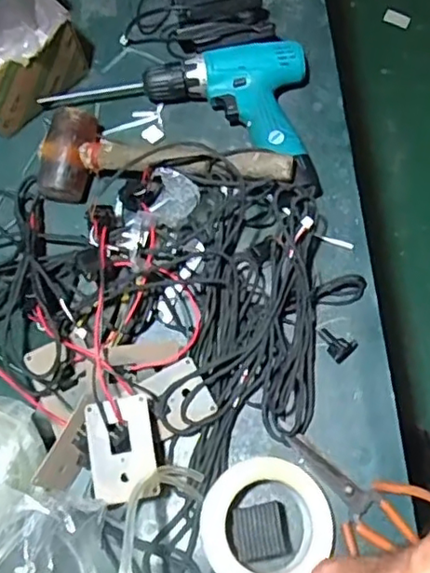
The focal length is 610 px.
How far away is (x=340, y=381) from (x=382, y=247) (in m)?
0.832

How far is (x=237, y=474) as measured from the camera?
0.566m

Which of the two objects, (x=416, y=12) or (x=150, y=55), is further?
(x=416, y=12)

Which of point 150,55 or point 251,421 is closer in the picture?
point 251,421

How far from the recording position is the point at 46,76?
0.659 m

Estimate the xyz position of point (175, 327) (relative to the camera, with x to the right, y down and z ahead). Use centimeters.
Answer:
(-4.1, 4.2, 63.4)

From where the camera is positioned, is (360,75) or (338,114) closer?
(338,114)

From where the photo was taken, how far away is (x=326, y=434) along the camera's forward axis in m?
0.606

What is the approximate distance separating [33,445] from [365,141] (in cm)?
110.7

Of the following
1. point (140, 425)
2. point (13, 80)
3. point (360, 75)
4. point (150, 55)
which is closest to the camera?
point (140, 425)

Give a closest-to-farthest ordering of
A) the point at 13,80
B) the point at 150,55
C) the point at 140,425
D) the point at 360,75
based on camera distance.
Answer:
the point at 140,425 < the point at 13,80 < the point at 150,55 < the point at 360,75

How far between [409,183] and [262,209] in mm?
880

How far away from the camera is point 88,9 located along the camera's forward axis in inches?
28.59

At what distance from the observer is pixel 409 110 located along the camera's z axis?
1458mm

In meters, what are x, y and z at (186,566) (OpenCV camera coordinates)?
(-0.025, 0.252, 0.573)

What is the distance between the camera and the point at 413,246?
138.5cm

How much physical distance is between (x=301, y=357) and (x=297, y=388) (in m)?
0.032

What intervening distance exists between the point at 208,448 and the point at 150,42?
1.531ft

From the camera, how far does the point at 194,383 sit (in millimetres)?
591

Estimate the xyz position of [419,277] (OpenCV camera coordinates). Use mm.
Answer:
(465, -22, 1362)

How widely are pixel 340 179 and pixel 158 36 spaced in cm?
27.6

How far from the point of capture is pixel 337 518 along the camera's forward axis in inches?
22.69

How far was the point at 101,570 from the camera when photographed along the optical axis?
1.906 feet
